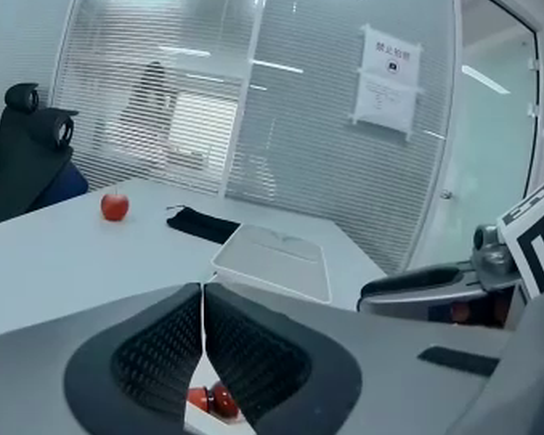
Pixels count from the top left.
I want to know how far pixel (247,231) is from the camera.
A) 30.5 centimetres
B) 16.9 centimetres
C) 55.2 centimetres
C) 55.2 centimetres
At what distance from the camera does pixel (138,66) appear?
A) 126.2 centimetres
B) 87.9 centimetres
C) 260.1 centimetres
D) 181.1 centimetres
B) 87.9 centimetres
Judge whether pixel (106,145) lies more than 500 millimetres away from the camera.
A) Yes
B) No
A) Yes
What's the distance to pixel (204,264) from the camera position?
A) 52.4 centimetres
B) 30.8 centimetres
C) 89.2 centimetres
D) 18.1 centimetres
A) 52.4 centimetres
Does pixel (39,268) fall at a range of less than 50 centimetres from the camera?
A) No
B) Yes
B) Yes
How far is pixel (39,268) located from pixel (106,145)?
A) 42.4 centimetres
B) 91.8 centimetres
B) 91.8 centimetres
